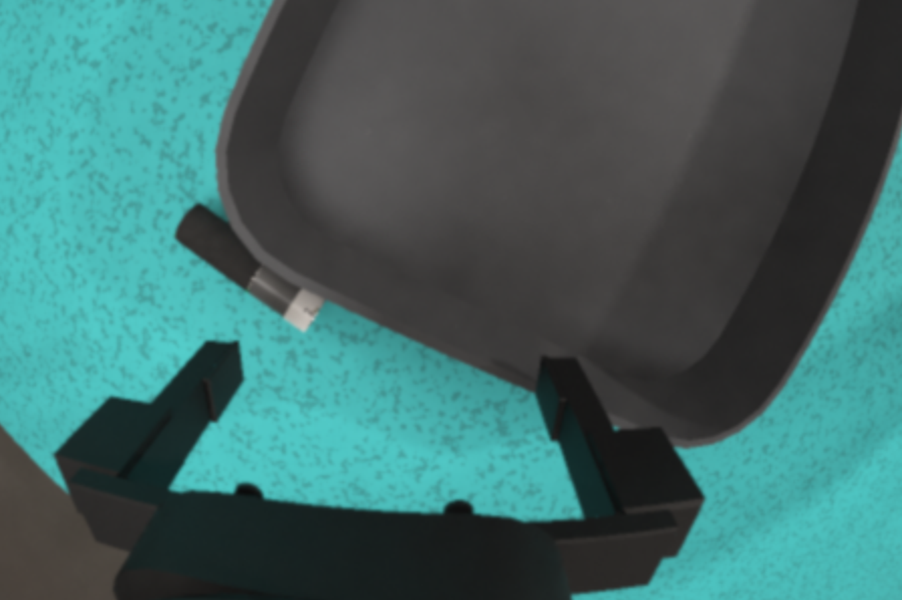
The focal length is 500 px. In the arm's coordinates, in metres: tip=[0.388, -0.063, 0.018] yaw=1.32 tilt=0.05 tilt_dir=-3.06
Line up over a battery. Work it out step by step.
Battery: at (244, 268)
Spot straight below the gripper: (400, 308)
Offset right in the image: about -0.059 m
Offset up in the image: about 0.019 m
Image right, in the arm's axes = (cos(yaw), sin(yaw)) = (cos(1.32), sin(1.32)) = (0.248, 0.969)
Image up, in the arm's axes = (-sin(yaw), cos(yaw)) = (-0.969, 0.248)
Move = offset right * image right + offset up * image up = -0.059 * (0.248, 0.969) + 0.019 * (-0.969, 0.248) = (-0.033, -0.052) m
Target = tip + move = (0.388, -0.063) + (-0.033, -0.052) = (0.355, -0.115) m
Distance to move = sqrt((-0.033)^2 + (-0.052)^2) = 0.062 m
Lined up to begin with (within 0.02 m)? 0.062 >= 0.02, so no
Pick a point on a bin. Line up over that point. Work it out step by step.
Bin: at (592, 79)
Spot straight below the gripper: (400, 308)
Offset right in the image: about 0.071 m
Offset up in the image: about 0.095 m
Image right, in the arm's axes = (cos(yaw), sin(yaw)) = (cos(1.32), sin(1.32)) = (0.248, 0.969)
Image up, in the arm's axes = (-sin(yaw), cos(yaw)) = (-0.969, 0.248)
Move = offset right * image right + offset up * image up = 0.071 * (0.248, 0.969) + 0.095 * (-0.969, 0.248) = (-0.074, 0.092) m
Target = tip + move = (0.388, -0.063) + (-0.074, 0.092) = (0.314, 0.029) m
Distance to move = sqrt((-0.074)^2 + 0.092^2) = 0.118 m
Lined up to begin with (within 0.02 m)? 0.118 >= 0.02, so no
